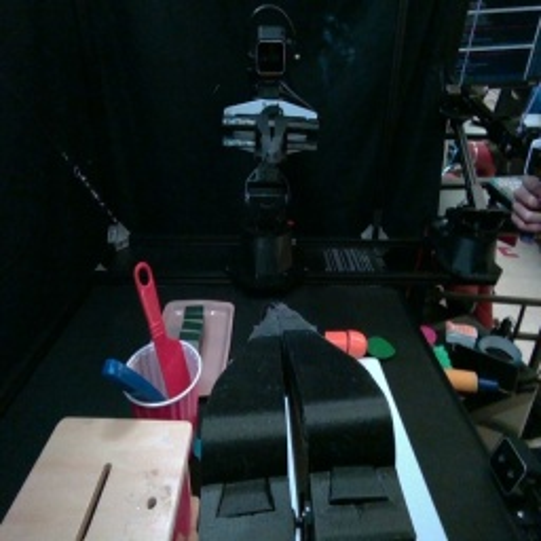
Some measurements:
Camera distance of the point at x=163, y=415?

That's 0.376 m.

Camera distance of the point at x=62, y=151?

That's 0.698 m.

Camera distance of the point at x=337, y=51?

That's 0.800 m.

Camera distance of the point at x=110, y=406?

That's 0.512 m.

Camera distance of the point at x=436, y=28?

That's 0.786 m.

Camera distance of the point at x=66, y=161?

That's 0.711 m.

